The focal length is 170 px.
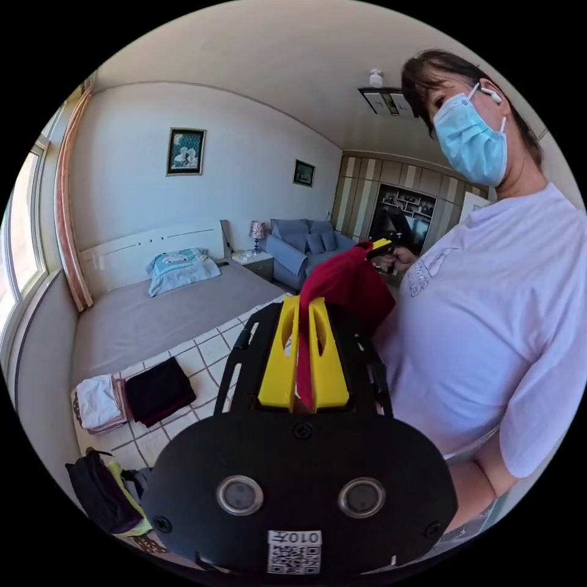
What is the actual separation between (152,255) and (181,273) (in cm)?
71.1

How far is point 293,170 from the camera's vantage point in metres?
3.41

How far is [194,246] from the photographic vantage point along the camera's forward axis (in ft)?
8.01

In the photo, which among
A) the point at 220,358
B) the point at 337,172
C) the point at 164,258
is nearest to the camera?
the point at 220,358

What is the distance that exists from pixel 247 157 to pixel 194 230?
1.72m

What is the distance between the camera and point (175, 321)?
4.447 ft

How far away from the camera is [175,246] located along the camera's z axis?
220.7cm

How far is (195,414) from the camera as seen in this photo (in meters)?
0.71

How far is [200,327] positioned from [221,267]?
1.40 meters

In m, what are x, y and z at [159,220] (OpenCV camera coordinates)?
(-2.039, -1.169, 1.928)

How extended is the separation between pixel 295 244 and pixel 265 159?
77.98 inches

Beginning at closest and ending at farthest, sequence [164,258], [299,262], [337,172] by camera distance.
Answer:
[164,258] → [299,262] → [337,172]

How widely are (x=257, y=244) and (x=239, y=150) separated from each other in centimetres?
191.6

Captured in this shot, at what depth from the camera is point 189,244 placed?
2.37 metres

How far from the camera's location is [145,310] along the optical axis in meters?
1.41

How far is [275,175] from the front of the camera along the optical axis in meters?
3.13

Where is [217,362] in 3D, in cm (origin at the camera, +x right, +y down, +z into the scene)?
(-53.9, 44.4, 107.0)

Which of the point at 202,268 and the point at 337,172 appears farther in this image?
the point at 337,172

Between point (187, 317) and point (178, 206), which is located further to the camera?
point (178, 206)

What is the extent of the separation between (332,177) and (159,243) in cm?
504.1

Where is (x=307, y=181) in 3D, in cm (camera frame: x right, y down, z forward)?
(32.8, -307.6, 389.2)

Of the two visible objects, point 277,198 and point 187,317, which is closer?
point 187,317

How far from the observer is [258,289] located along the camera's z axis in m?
2.04
